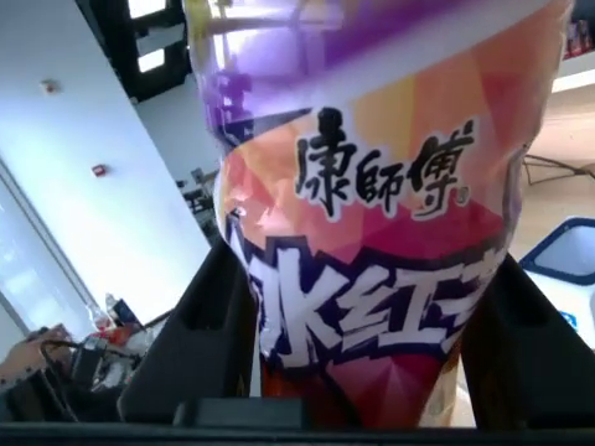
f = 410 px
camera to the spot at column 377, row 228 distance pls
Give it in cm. 6cm.
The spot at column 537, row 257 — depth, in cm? 41cm.
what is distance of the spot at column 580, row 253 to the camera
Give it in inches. 15in.
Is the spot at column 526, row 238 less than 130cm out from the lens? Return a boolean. True
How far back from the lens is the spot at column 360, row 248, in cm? 6cm.
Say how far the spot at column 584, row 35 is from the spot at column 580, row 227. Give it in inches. 78in.
